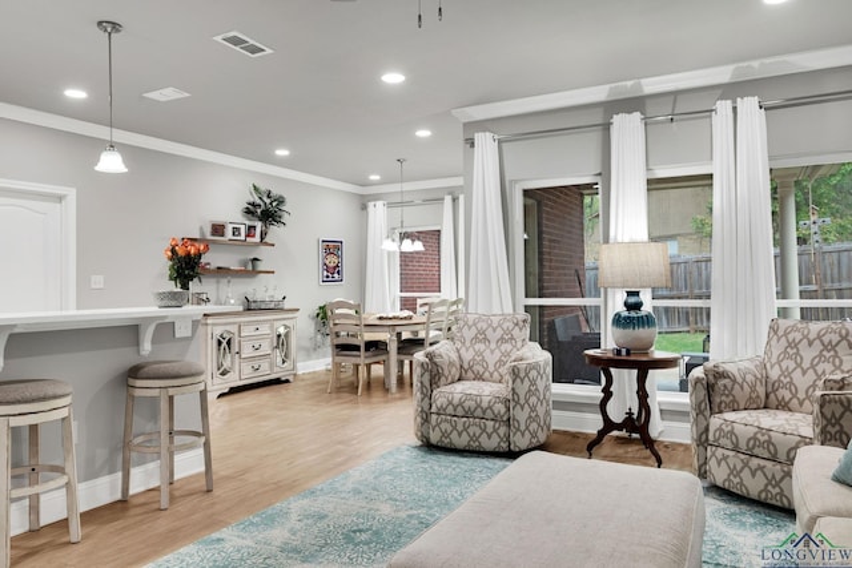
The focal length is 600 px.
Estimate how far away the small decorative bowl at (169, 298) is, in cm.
338.5
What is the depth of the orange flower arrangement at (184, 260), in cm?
347.5
